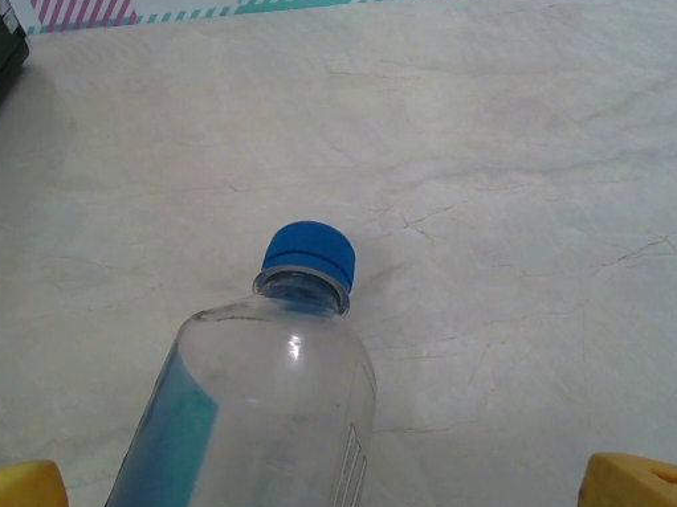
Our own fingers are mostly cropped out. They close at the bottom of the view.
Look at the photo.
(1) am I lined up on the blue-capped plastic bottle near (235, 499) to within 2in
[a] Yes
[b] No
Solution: [a] Yes
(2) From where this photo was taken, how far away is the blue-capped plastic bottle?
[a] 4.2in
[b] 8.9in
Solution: [a] 4.2in
